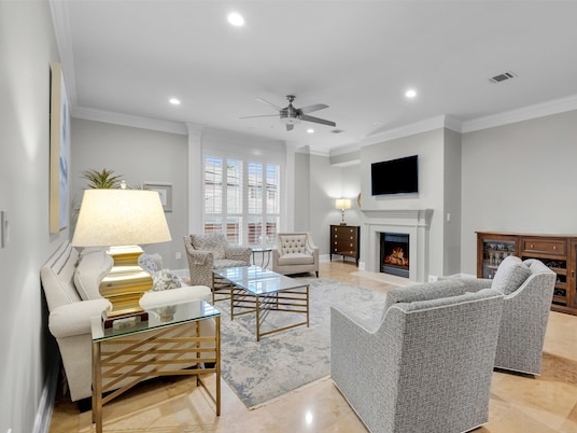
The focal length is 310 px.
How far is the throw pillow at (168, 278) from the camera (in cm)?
272.9
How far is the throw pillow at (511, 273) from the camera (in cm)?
231.8
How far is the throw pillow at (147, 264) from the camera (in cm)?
355.3
